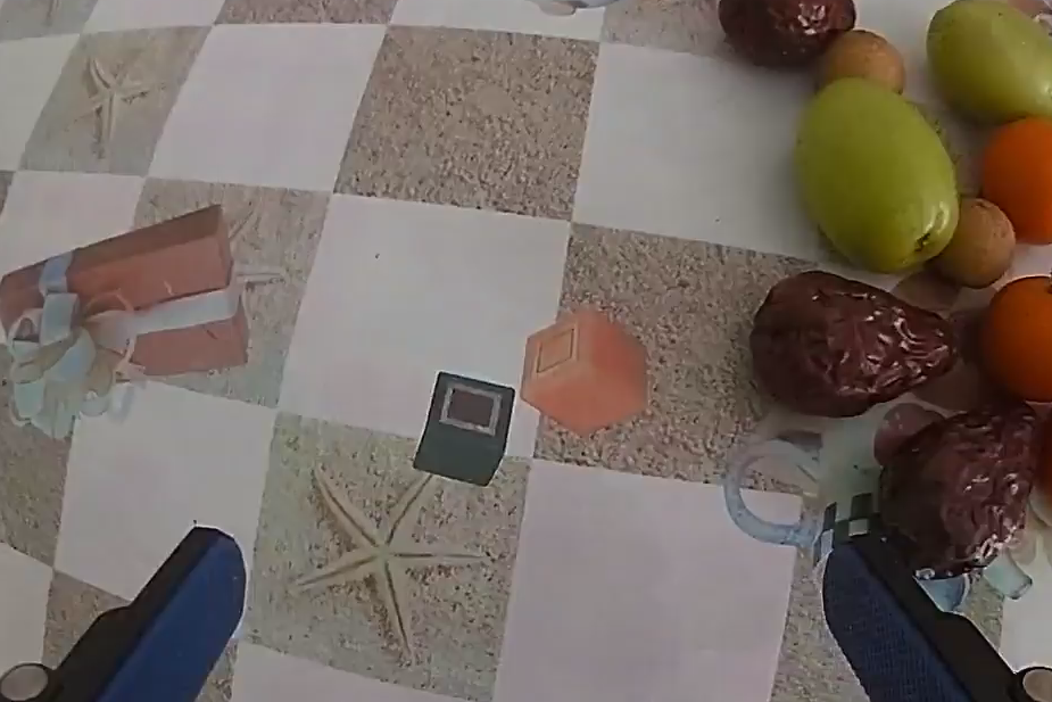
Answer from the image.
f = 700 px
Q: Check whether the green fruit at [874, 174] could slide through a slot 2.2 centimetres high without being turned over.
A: no
